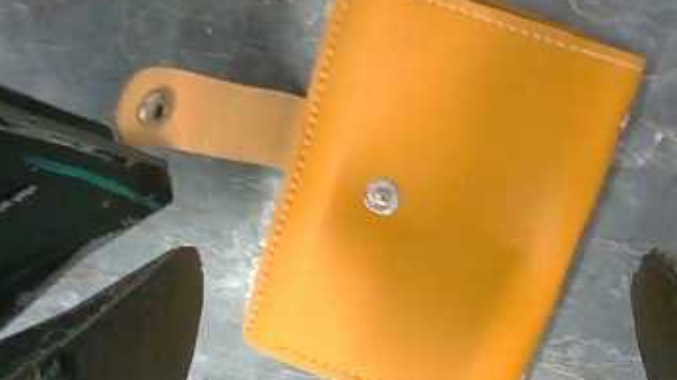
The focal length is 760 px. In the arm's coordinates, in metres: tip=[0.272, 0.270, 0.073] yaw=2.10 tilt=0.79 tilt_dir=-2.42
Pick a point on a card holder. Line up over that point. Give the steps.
Card holder: pixel (443, 152)
Going straight down, the gripper lands at: (446, 231)
Error right in the picture ≈ 0.000 m
Error up in the picture ≈ 0.020 m
Picture right, in the arm's axes = (cos(yaw), sin(yaw)) = (cos(2.10), sin(2.10)) = (-0.505, 0.863)
Picture up, in the arm's axes = (-sin(yaw), cos(yaw)) = (-0.863, -0.505)
Move = error right * picture right + error up * picture up = 0.000 * (-0.505, 0.863) + 0.020 * (-0.863, -0.505) = (-0.017, -0.010) m
Goal = tip + move = (0.272, 0.270) + (-0.017, -0.010) = (0.255, 0.260) m
Length of the move = sqrt((-0.017)^2 + (-0.010)^2) = 0.01972 m
Already lined up (within 0.02 m)? 0.01972 < 0.02, so yes
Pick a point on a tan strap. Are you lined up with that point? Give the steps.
Tan strap: pixel (181, 109)
Going straight down, the gripper lands at: (446, 231)
Error right in the picture ≈ -0.068 m
Error up in the picture ≈ 0.030 m
Picture right, in the arm's axes = (cos(yaw), sin(yaw)) = (cos(2.10), sin(2.10)) = (-0.505, 0.863)
Picture up, in the arm's axes = (-sin(yaw), cos(yaw)) = (-0.863, -0.505)
Move = error right * picture right + error up * picture up = -0.068 * (-0.505, 0.863) + 0.030 * (-0.863, -0.505) = (0.008, -0.074) m
Goal = tip + move = (0.272, 0.270) + (0.008, -0.074) = (0.280, 0.196) m
Length of the move = sqrt(0.008^2 + (-0.074)^2) = 0.074 m
Lined up (within 0.02 m)? 0.074 >= 0.02, so no
